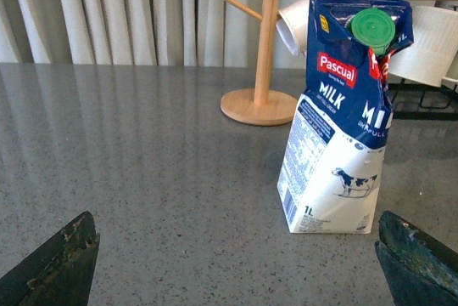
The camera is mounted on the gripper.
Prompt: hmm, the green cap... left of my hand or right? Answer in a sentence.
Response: To bring the tool in line with the green cap, nudge it right.

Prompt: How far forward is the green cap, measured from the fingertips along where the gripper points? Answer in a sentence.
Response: To be level with the green cap, the gripper must still advance 162mm.

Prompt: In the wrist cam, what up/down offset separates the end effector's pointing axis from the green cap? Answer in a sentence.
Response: To bring the jaws onto the green cap vertically in the wrist view, the gripper should travel 25mm up.

